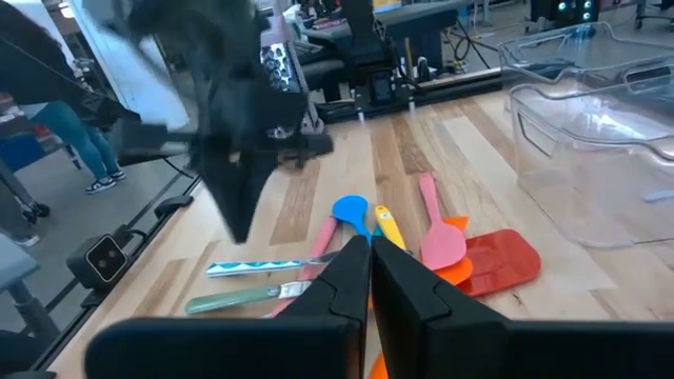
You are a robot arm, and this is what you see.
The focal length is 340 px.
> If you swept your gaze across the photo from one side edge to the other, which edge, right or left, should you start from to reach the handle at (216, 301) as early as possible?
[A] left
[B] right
[A] left
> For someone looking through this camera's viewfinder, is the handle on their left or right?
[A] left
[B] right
[A] left
